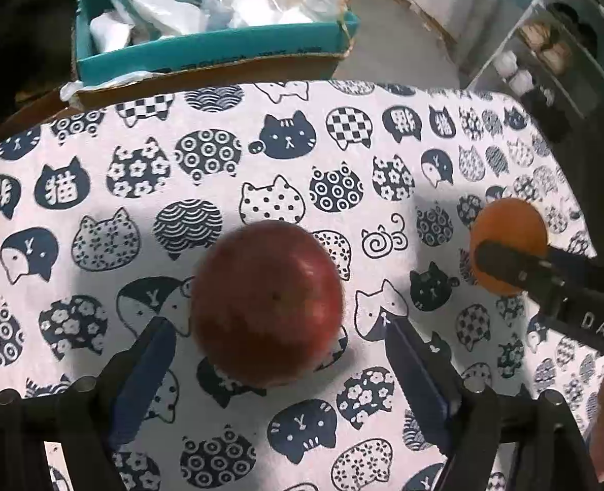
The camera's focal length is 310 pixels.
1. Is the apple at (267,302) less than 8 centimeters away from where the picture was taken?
No.
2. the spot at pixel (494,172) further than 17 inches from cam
No.
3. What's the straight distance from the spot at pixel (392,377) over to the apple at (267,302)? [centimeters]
Somewhere around 11.6 centimeters.
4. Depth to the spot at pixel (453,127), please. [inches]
It's roughly 10.3 inches from the lens.
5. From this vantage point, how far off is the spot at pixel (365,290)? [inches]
Roughly 7.7 inches.
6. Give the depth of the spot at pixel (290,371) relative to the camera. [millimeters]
Close to 120 millimeters.
